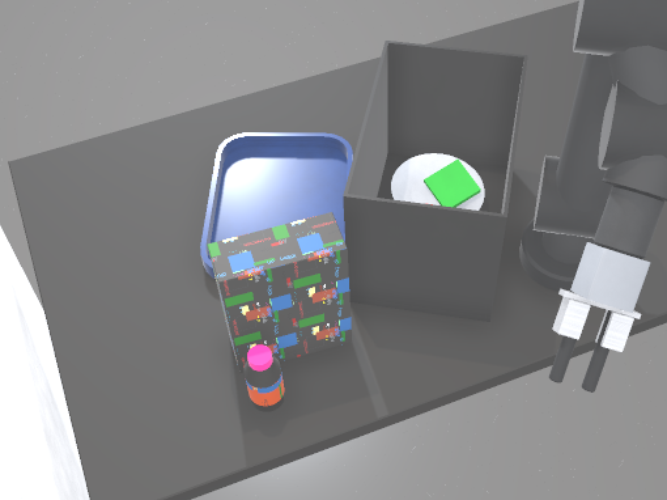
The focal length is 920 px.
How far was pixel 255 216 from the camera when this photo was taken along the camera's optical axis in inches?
55.33

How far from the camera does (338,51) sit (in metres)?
2.88

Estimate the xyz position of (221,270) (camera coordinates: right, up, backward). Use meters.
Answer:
(-0.131, -0.024, -1.088)

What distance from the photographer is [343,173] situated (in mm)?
1454

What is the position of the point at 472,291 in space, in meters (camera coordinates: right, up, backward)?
(0.185, -0.055, -1.223)

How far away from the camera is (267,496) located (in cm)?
196.3

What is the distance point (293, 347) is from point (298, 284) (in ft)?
0.43

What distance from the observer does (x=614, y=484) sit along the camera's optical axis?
1942mm

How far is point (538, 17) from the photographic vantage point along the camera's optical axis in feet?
5.52

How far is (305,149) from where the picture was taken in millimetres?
1491

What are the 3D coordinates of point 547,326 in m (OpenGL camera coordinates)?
(0.294, -0.105, -1.260)

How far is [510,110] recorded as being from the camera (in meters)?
1.36

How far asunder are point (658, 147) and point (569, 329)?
0.671 ft

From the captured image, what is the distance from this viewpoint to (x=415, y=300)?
126.5 cm

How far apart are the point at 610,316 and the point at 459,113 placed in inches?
20.03
